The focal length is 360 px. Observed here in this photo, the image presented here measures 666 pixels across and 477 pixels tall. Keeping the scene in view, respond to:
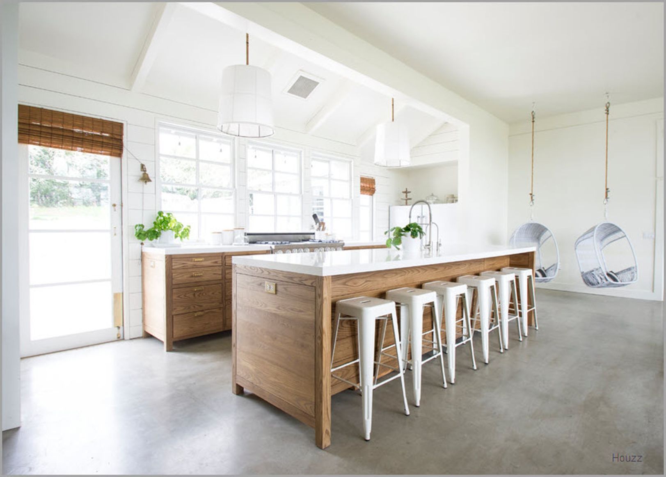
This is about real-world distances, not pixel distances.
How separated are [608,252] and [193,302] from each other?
656 centimetres

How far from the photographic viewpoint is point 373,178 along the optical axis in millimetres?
7184

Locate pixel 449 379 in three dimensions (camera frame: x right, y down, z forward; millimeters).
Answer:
(895, 1076, 2756)

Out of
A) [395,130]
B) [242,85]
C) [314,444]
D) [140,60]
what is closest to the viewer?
[314,444]

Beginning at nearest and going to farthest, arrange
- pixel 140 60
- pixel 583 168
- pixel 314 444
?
1. pixel 314 444
2. pixel 140 60
3. pixel 583 168

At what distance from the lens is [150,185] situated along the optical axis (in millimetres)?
4055

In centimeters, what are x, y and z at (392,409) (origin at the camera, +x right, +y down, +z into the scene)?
(38, 110, 230)

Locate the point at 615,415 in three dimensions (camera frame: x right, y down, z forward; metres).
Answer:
(1.75, 1.10, 2.23)

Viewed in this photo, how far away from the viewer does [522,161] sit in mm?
7066

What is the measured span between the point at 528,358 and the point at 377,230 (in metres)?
4.50

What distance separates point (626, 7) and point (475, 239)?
11.4ft

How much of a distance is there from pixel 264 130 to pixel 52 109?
2.02 meters

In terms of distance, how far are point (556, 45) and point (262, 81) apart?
3465 millimetres

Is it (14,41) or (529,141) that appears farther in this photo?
(529,141)

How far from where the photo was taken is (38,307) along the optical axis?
11.2 feet

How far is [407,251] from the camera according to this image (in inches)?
122

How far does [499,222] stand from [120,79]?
20.8 feet

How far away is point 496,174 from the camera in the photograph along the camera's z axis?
672cm

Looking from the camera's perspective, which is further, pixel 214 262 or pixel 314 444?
pixel 214 262

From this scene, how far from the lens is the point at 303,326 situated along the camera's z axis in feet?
6.68

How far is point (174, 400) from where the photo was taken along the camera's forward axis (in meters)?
2.46

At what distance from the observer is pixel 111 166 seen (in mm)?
3818

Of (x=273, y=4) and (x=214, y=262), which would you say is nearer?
(x=273, y=4)
